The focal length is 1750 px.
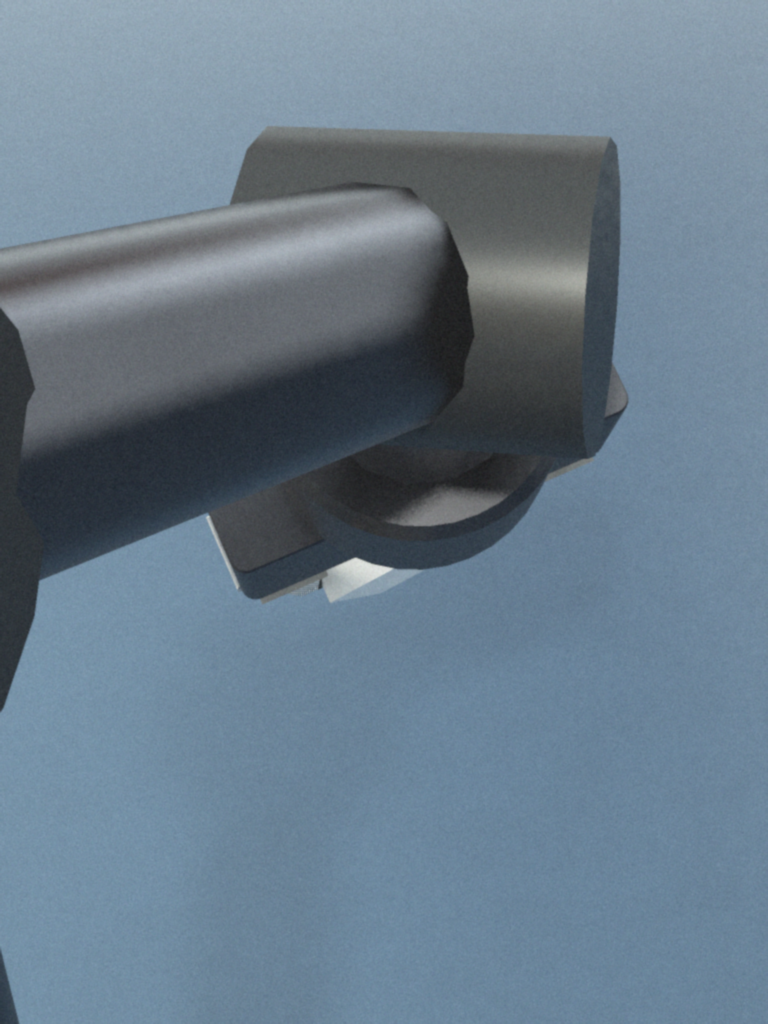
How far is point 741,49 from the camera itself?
85.04 inches

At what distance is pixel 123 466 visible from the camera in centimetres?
23.8

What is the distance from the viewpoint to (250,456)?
10.42 inches

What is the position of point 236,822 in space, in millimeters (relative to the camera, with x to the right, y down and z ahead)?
(-78, 163, 919)

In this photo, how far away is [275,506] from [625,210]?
51.04 inches

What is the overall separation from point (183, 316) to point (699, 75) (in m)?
1.93

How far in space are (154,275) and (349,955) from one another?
0.63 metres

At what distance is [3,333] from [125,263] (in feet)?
0.13

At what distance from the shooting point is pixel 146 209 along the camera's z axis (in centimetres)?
174.4

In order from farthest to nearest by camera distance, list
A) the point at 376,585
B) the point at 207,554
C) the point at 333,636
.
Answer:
the point at 207,554 > the point at 333,636 > the point at 376,585

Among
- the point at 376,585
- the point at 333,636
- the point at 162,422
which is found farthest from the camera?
the point at 333,636

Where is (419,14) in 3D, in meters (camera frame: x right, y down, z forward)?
(0.048, -0.675, 2.374)

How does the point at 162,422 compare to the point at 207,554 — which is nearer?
the point at 162,422

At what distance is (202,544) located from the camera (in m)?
1.17

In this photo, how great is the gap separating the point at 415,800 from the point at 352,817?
3.6cm

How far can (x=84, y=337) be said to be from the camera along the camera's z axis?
0.769ft

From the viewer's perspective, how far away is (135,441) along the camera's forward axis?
0.784 ft

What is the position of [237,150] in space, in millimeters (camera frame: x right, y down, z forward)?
(-159, -392, 1895)

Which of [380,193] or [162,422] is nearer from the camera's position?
[162,422]

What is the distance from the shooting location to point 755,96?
1.99m

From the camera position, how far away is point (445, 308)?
0.30 metres

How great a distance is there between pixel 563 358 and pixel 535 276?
15 mm

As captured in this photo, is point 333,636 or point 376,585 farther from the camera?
point 333,636
